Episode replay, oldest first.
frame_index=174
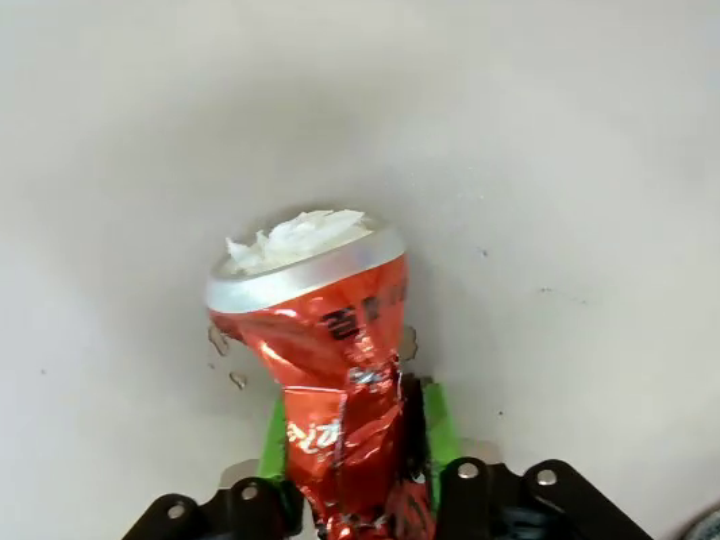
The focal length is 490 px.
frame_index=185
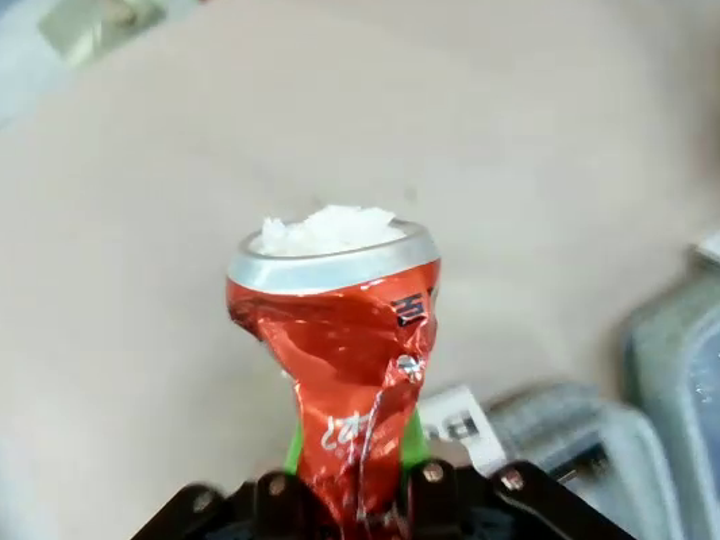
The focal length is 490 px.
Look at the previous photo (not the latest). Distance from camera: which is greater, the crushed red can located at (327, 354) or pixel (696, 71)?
Pixel (696, 71).

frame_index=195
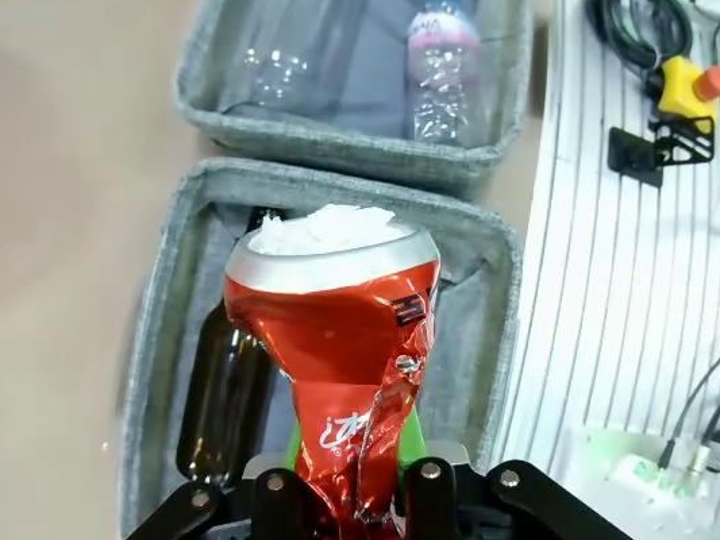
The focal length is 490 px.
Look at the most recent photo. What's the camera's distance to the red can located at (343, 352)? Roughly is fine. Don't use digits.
Eleven centimetres.

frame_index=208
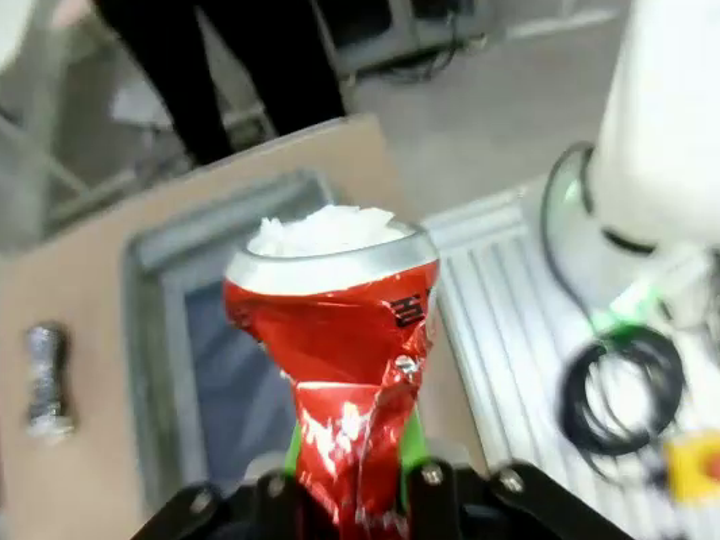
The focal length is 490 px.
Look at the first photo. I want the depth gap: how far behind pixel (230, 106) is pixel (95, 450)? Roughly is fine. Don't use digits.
Two centimetres.

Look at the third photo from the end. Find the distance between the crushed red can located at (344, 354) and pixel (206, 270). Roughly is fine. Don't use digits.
Twenty-one centimetres.

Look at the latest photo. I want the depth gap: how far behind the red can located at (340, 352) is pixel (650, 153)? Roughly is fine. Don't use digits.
Nineteen centimetres.

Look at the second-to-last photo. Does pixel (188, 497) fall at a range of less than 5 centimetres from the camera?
No.

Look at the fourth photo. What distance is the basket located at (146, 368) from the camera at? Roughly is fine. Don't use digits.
Forty-two centimetres.

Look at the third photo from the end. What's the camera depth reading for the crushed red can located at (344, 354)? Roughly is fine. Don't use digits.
Eleven centimetres.

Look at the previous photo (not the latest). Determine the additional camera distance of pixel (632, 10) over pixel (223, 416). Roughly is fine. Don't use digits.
Twenty-four centimetres.

